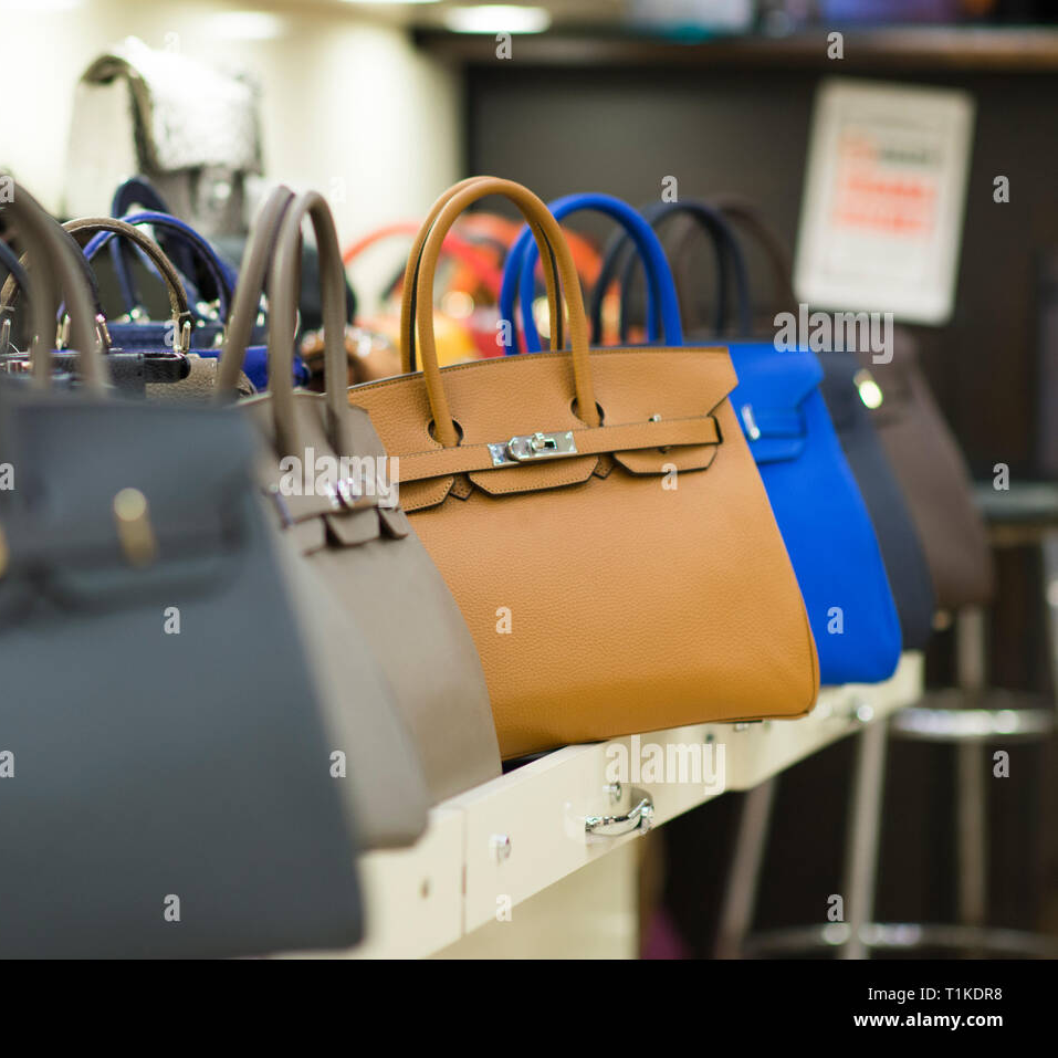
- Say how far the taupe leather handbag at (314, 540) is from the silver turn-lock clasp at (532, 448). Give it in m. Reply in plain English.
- A string stretched from the taupe leather handbag at (314, 540) to the silver turn-lock clasp at (532, 448) would measure 0.253 m.
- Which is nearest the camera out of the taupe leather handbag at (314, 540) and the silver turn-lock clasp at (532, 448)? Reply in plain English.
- Depth-wise, of the taupe leather handbag at (314, 540) and the silver turn-lock clasp at (532, 448), the nearer is the taupe leather handbag.
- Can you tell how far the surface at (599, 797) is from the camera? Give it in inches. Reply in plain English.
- The surface at (599, 797) lies at roughly 54.8 in from the camera.
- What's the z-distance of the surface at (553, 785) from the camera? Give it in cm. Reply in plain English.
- Relative to the camera, the surface at (553, 785) sits at a depth of 132.5 cm.
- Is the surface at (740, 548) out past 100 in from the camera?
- No
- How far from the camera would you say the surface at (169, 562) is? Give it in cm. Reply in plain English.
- The distance from the camera to the surface at (169, 562) is 100.1 cm.
